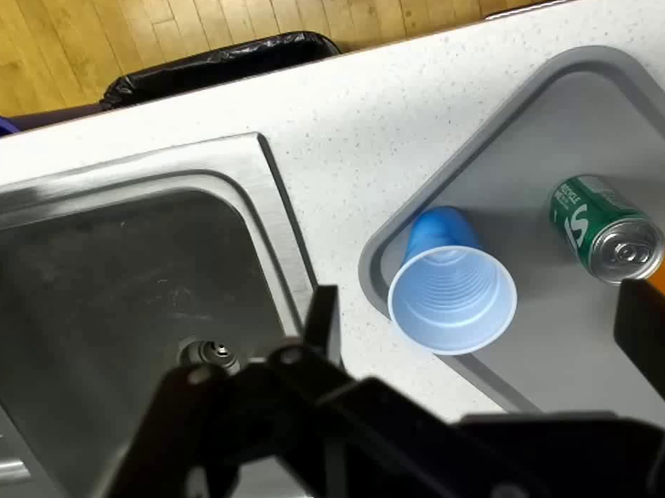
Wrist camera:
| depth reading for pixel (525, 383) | 0.519 m |
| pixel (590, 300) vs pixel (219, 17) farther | pixel (219, 17) |
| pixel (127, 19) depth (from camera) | 1.288 m |
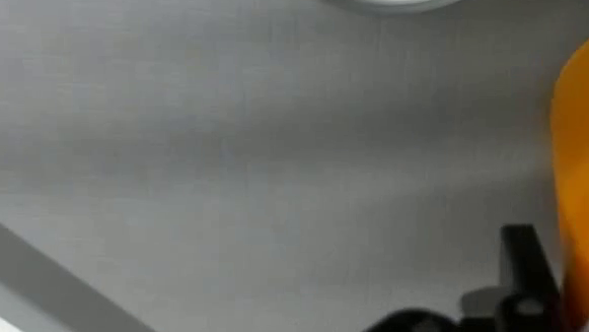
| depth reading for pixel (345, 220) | 0.254 m |
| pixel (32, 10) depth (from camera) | 0.237 m |
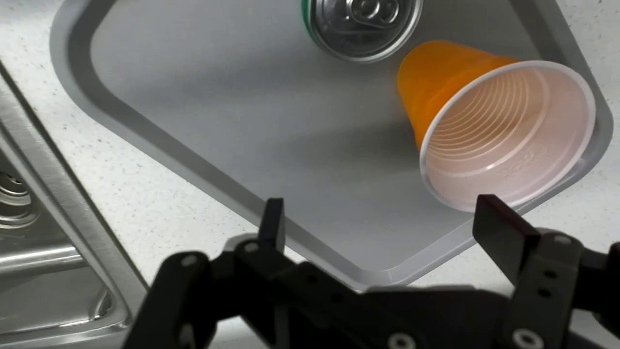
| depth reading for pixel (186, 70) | 0.278 m |
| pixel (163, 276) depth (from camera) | 0.102 m |
